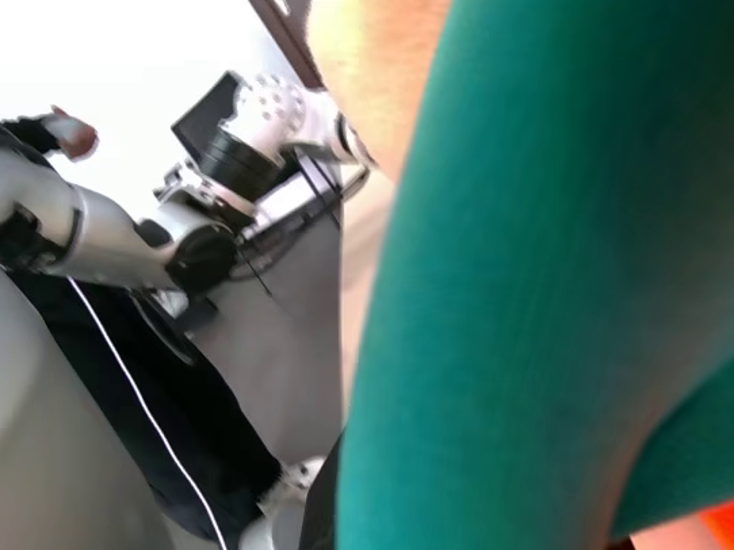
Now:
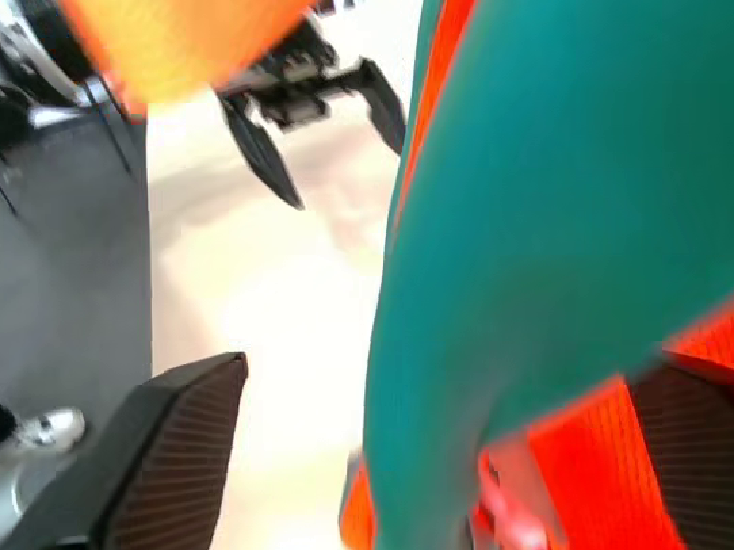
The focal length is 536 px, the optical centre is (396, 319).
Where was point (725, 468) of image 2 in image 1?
on the gripper
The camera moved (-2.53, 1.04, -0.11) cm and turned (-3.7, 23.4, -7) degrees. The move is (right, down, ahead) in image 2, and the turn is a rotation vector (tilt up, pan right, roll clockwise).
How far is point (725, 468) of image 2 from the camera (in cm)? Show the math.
Match in image 1: it moves with the camera, so can't triangulate
Depth ≈ 7.2 cm
